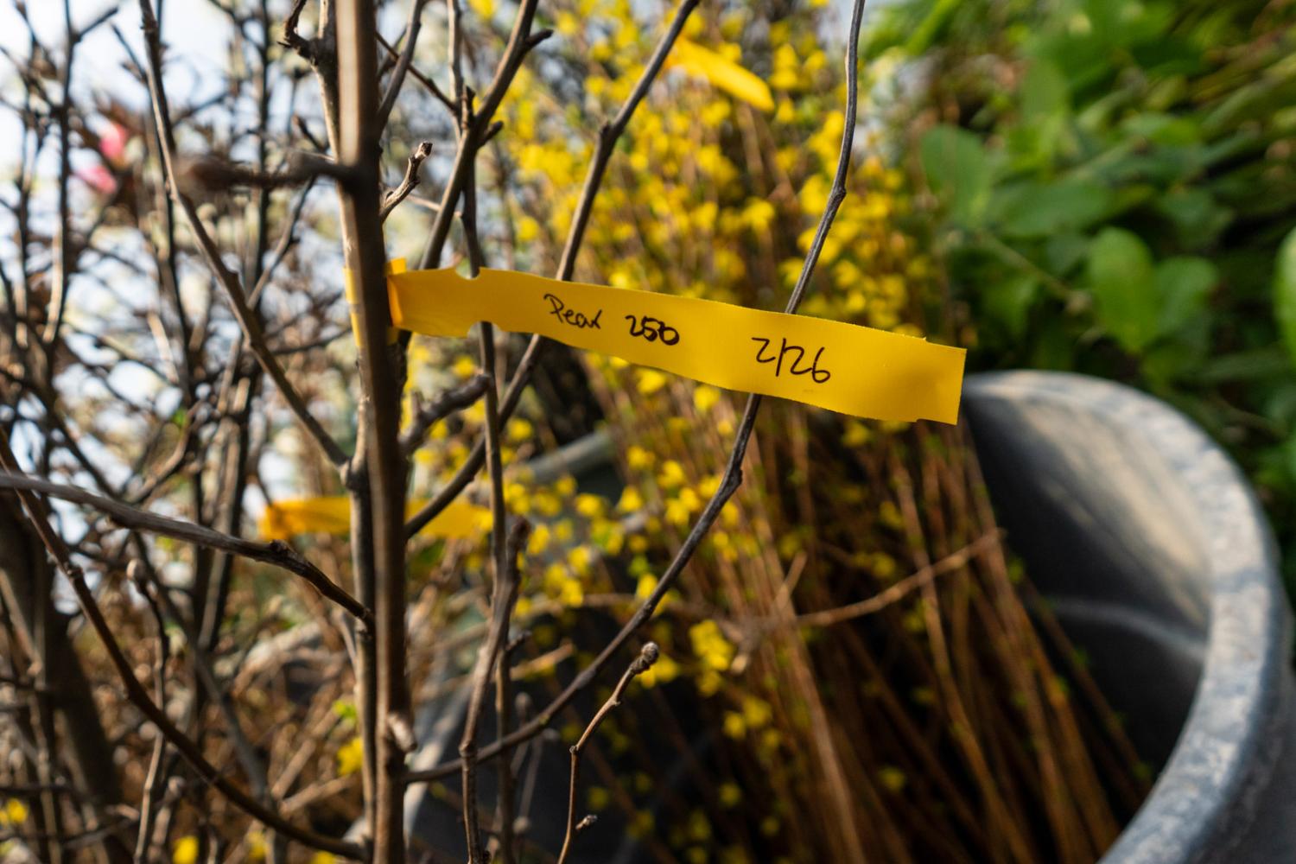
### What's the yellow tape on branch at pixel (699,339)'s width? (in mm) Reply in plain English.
Somewhere near 27 mm.

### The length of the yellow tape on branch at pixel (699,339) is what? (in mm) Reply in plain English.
Looks like 200 mm.

